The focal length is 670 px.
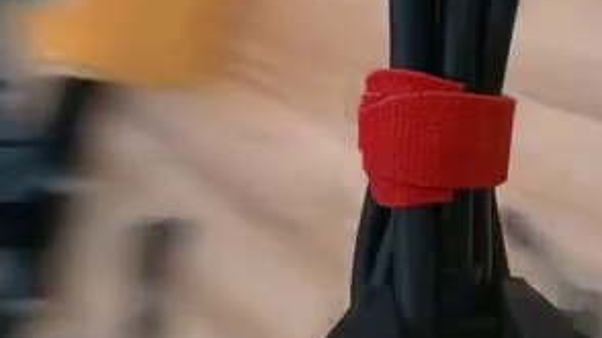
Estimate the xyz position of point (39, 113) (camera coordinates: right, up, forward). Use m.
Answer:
(-0.218, 0.046, 0.587)

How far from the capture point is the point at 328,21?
0.39 meters

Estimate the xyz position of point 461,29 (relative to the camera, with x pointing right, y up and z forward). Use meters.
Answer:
(0.022, 0.019, 0.090)

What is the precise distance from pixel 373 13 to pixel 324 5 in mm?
41

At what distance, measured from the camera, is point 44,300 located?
57.6 centimetres

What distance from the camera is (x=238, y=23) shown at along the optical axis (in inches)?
17.69

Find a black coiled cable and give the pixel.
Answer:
(443, 31)

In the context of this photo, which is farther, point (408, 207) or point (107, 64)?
point (107, 64)

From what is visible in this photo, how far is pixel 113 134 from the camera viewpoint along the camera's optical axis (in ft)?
1.78

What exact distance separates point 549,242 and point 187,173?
0.878 ft

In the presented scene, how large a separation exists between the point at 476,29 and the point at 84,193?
51.2 centimetres

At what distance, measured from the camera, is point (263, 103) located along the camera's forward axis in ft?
1.36

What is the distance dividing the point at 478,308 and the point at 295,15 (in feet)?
1.11

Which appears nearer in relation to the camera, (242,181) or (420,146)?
(420,146)

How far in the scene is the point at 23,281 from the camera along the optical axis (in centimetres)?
57.2

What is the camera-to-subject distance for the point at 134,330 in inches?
18.53

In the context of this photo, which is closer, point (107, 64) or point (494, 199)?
point (494, 199)

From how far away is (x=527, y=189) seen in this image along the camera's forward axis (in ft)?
0.90

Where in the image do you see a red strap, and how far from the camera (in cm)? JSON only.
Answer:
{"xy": [435, 136], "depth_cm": 8.8}
